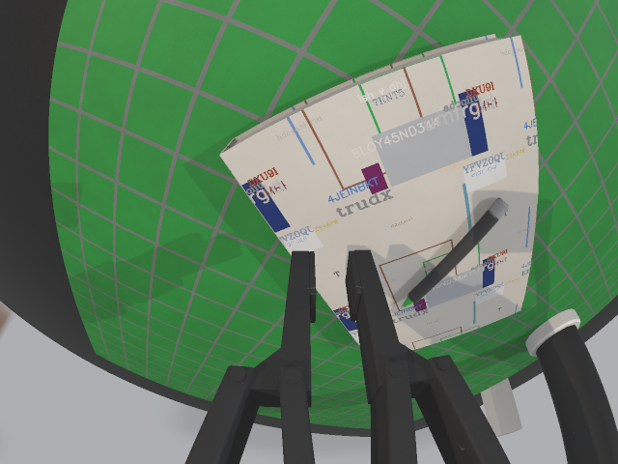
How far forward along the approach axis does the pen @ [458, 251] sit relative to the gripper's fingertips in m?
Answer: 0.018 m
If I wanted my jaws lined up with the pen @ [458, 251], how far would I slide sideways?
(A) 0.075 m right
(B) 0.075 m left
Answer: A
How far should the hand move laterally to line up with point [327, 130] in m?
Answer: 0.001 m left
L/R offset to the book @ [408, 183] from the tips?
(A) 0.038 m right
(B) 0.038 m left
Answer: A
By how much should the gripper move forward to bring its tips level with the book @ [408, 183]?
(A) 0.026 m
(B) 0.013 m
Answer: A
